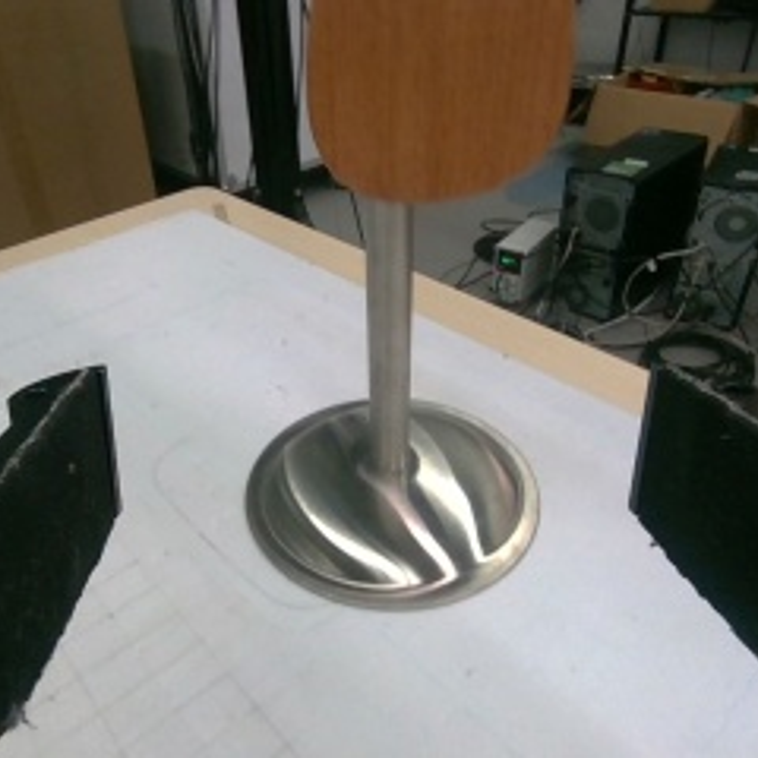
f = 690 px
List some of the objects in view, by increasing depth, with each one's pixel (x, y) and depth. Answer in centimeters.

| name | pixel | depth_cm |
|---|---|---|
| brown wooden panel | [412, 99] | 19.5 |
| metal stand with wooden top | [386, 500] | 33.8 |
| black computer tower | [626, 206] | 148.2 |
| white power adapter box | [525, 257] | 166.1 |

